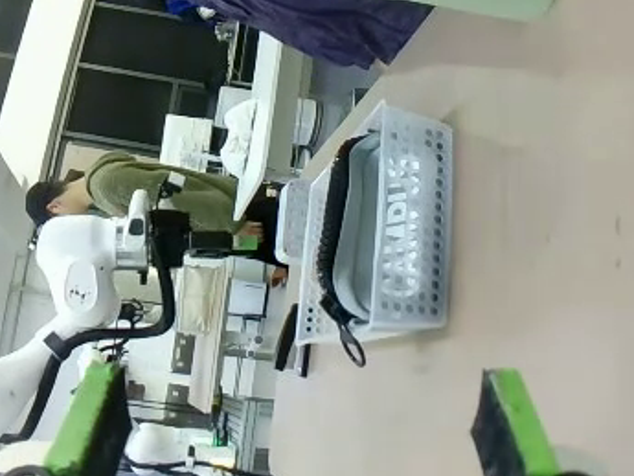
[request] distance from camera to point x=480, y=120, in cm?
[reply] 58.7cm
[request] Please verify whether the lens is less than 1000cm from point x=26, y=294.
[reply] yes
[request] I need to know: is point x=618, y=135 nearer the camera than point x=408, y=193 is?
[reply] yes
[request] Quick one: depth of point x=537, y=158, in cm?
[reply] 48.4cm
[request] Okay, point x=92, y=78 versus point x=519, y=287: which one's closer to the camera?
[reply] point x=519, y=287
